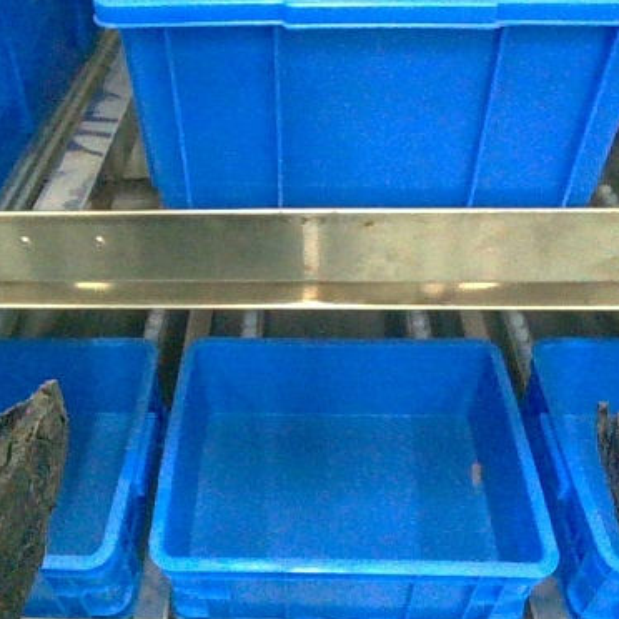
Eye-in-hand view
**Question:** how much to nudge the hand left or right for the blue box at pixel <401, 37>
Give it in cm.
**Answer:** right 6.5

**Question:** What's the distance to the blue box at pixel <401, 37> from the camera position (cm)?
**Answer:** 40.1

